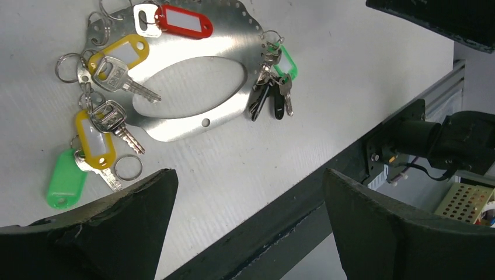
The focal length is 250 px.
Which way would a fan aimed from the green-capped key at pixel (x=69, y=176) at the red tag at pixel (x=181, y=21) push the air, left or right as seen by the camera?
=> Right.
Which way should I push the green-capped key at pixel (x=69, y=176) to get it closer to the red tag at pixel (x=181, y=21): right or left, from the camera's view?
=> Right.
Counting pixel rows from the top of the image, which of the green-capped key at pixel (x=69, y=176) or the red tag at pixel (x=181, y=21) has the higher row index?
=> The green-capped key.
